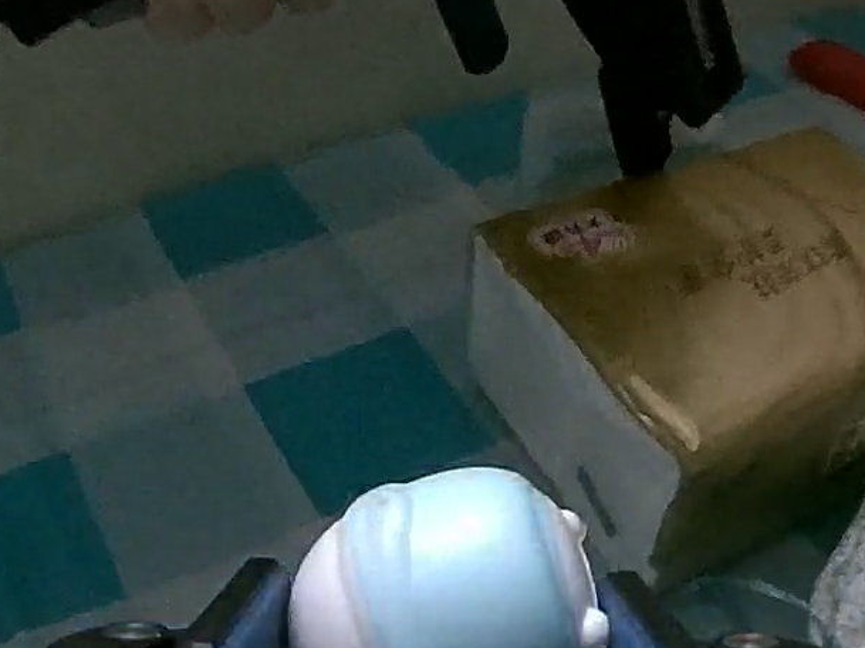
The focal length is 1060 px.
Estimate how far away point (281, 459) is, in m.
0.293
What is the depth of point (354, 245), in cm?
36.2
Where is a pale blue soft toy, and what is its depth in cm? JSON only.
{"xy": [446, 611], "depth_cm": 12.3}
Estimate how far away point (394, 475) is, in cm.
28.9
